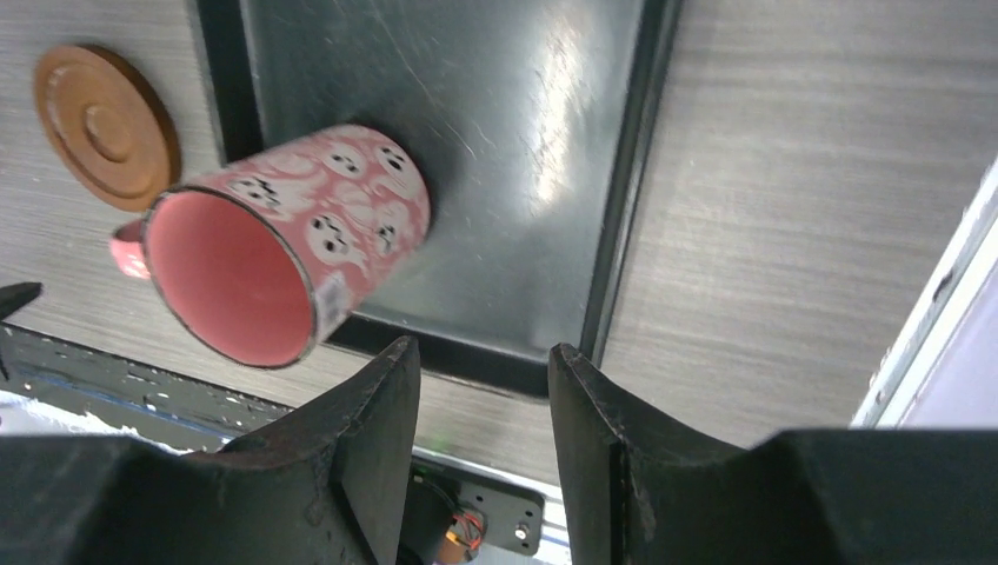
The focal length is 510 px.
Is the gripper more to the left than the pink ghost-patterned ceramic mug is?
A. No
B. Yes
-> A
tcp to the black metal tray at (511, 85) along the approach axis, how far
A. 156 millimeters
B. 83 millimeters
-> A
The pink handle at (126, 238) is on the left or the right of the end effector?
A. right
B. left
-> B
Is the gripper going to be short of the pink handle at (126, 238) even after moving 50 millimeters in the direction it points?
A. No
B. Yes
-> B
Tell me how far into the scene the pink ghost-patterned ceramic mug sits, measured from the camera.
A. 237 millimeters
B. 130 millimeters
C. 432 millimeters
-> A
